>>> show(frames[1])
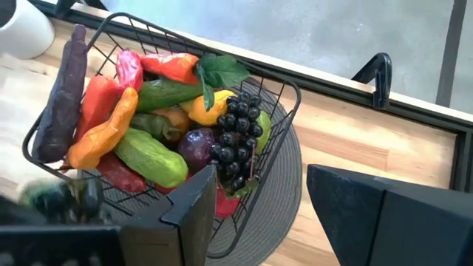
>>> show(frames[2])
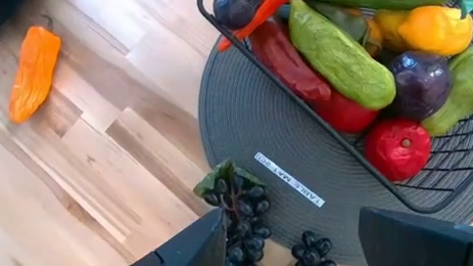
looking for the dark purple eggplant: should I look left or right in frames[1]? left
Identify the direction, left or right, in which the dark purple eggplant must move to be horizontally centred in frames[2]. left
